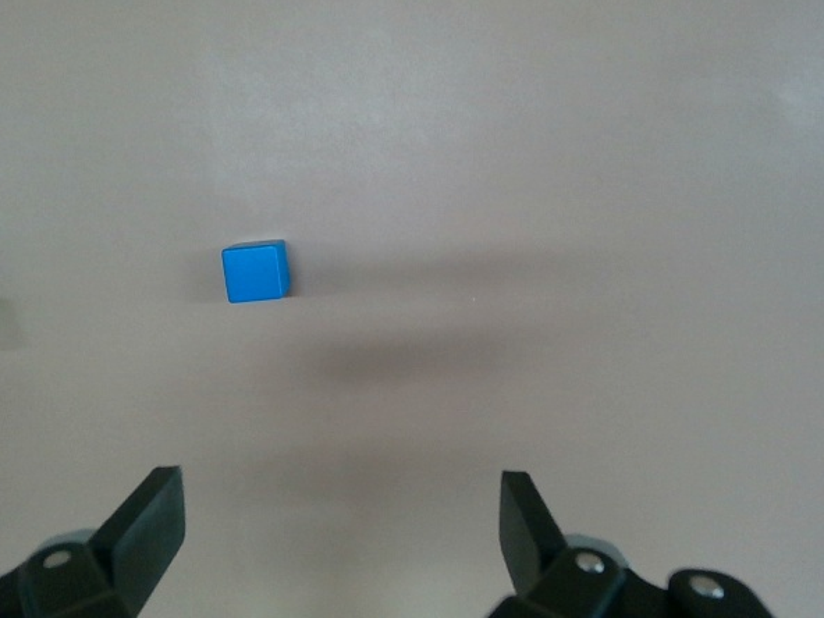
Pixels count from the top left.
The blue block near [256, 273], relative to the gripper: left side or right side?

left

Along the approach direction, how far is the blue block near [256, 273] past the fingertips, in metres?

0.327 m

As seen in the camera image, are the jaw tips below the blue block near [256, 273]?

yes

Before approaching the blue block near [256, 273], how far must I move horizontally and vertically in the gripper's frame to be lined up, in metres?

left: 0.098 m, up: 0.034 m

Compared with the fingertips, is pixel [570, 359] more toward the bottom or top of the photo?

top

